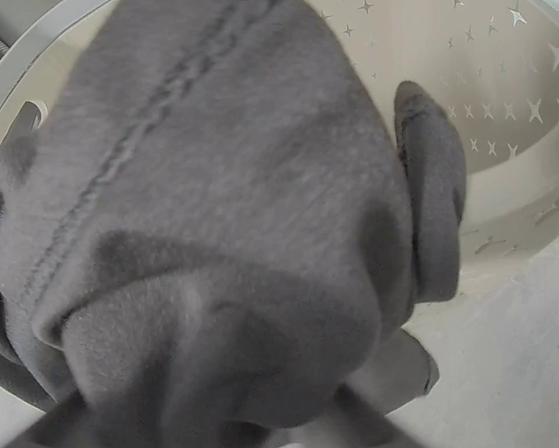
What's the distance from my viewpoint to point (x=362, y=51)? -> 26.6 cm
Between point (x=379, y=39) and point (x=377, y=91), which is nearer the lens? -> Point (x=379, y=39)
How far does point (x=3, y=85) lie from the point of view of this shot? -> 16.4 cm
What is the depth value of point (x=417, y=4)? -> 20.9 cm
Q: distance between point (x=377, y=91) and point (x=470, y=110)? -> 11.0 cm
Depth estimate for point (x=319, y=3), please. -> 22.1 cm
How far does point (x=362, y=51) sit from point (x=379, y=39)? -> 1.9 cm
How far back from the lens is point (x=470, y=110)? -> 22.6 cm
